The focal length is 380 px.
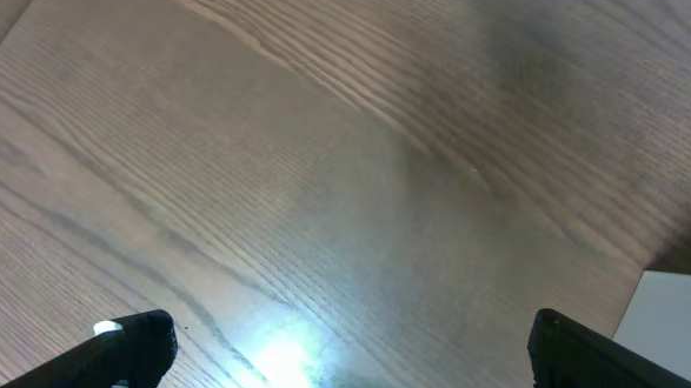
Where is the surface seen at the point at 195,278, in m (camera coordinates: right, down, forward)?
(-0.141, 0.079, 0.355)

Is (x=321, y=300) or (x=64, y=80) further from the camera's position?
(x=64, y=80)

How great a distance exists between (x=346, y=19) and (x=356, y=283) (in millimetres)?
254

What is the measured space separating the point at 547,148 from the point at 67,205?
0.465 metres

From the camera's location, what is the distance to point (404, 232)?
1.128ft

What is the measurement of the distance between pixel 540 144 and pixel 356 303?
21.8 centimetres

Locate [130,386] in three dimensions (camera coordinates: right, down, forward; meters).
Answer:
(-0.049, 0.044, 0.084)

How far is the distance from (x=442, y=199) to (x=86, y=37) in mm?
406

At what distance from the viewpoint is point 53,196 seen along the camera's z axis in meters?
0.379

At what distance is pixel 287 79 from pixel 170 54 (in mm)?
129

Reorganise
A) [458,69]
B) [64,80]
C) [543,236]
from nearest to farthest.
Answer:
[543,236], [458,69], [64,80]

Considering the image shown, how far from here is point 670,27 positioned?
347 millimetres

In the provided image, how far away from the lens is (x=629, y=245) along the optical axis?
326mm

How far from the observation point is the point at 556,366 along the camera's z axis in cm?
8.0

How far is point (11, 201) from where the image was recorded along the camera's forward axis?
1.257ft

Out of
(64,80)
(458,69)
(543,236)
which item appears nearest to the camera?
(543,236)

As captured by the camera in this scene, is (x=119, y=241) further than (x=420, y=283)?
Yes

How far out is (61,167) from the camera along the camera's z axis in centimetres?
38.2

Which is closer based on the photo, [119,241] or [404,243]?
[404,243]

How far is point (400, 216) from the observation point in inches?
13.62

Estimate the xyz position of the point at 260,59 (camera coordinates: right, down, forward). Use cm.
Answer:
(-8.4, -13.4, 37.8)

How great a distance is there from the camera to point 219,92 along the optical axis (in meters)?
0.377

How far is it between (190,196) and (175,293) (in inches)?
3.62
